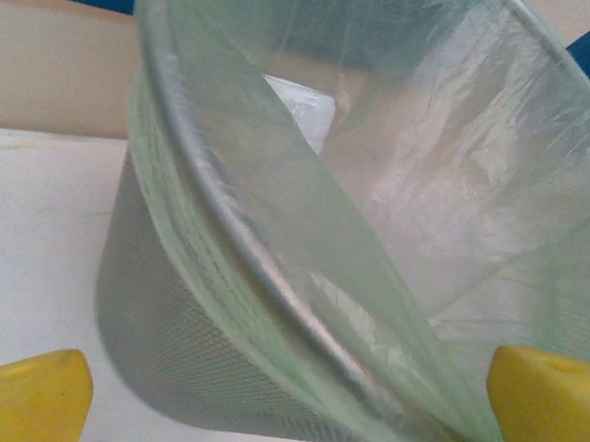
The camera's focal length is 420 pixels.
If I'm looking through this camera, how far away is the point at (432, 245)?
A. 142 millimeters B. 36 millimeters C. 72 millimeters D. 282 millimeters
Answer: D
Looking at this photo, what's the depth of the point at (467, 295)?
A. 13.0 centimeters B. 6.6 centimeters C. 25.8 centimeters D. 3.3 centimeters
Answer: C
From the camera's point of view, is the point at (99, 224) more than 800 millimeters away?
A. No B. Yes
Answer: A
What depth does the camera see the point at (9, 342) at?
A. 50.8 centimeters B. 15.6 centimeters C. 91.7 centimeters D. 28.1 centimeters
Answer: D
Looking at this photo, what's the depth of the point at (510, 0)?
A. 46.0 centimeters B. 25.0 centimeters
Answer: B
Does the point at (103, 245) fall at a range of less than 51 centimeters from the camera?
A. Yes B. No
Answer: A
